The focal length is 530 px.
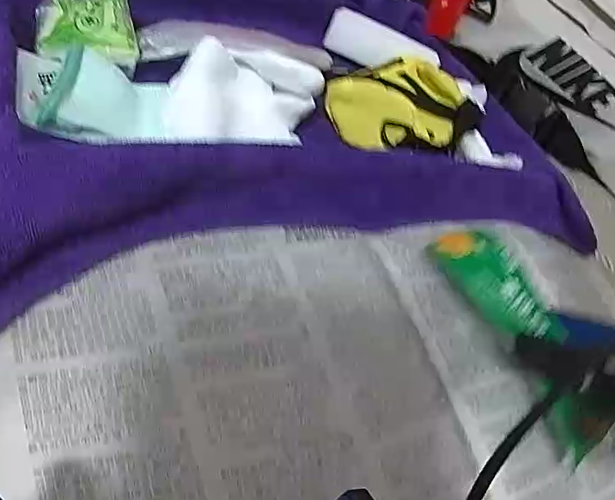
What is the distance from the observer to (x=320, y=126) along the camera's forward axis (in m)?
0.303

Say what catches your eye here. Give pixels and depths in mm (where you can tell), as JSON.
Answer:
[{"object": "light green packet", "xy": [90, 18], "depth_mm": 250}, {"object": "newspaper", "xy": [221, 362], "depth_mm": 181}, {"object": "white Nike bag", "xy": [606, 78]}, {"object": "purple towel", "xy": [177, 190], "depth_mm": 198}, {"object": "yellow pouch", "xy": [392, 104], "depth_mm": 286}]

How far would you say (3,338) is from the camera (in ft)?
0.504

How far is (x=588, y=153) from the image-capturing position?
18.81 inches

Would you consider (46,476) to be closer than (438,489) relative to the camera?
Yes

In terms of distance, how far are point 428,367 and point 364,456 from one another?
0.056m

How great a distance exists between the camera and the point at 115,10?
261mm

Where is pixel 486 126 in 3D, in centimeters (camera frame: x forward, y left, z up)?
(37.1, -13.6, 9.4)

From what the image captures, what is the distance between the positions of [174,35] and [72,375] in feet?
0.662

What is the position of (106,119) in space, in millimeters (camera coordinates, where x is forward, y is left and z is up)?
(214, 84, 60)

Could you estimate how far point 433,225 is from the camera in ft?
0.950

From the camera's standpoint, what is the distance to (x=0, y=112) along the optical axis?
175mm

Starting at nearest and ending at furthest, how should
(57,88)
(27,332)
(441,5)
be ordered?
(27,332)
(57,88)
(441,5)

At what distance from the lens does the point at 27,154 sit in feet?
0.531

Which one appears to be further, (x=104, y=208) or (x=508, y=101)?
(x=508, y=101)

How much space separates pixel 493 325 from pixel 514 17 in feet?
1.176

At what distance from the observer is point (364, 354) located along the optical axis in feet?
0.684

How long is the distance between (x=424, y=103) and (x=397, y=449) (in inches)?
8.58
